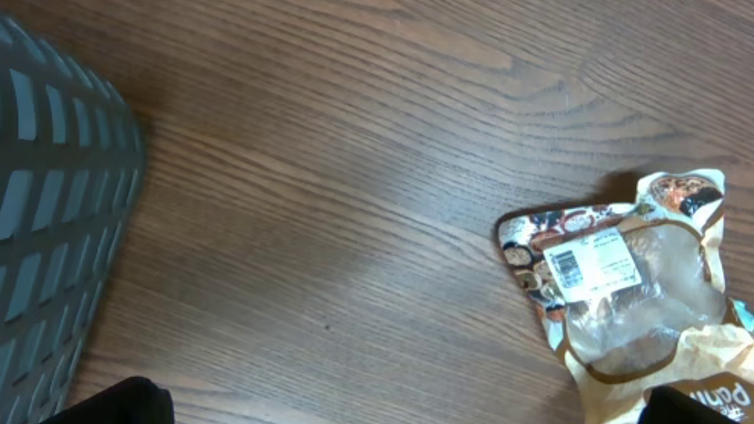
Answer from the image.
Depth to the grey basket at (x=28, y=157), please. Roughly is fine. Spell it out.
sixteen centimetres
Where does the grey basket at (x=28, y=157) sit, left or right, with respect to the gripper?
left
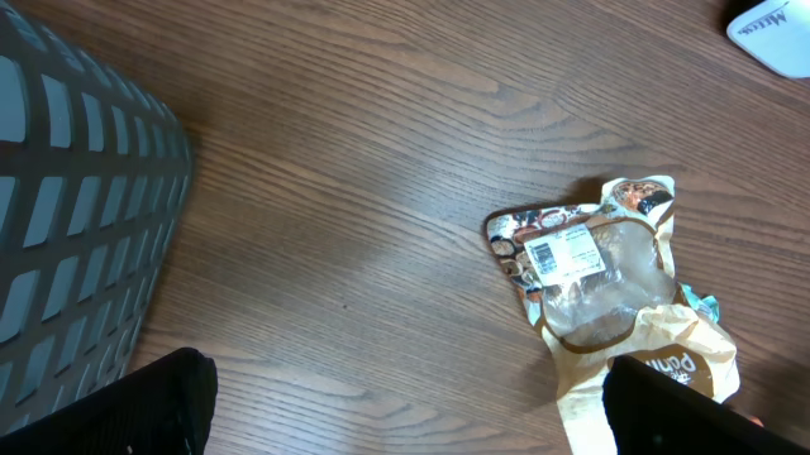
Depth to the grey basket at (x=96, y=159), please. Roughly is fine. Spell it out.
sixteen centimetres
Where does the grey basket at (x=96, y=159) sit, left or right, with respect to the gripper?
left
